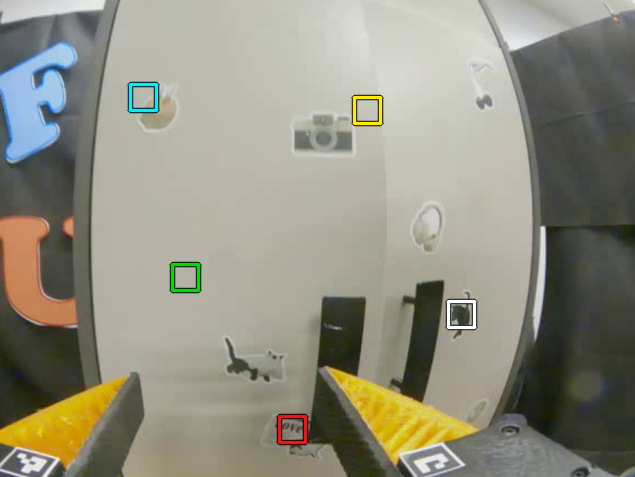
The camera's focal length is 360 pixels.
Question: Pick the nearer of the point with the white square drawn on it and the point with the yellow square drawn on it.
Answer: point with the yellow square drawn on it

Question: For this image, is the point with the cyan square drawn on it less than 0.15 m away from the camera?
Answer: no

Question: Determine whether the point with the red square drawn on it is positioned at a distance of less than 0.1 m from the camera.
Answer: no

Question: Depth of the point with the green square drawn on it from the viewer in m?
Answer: 0.289

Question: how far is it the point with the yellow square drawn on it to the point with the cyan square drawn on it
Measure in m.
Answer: 0.220

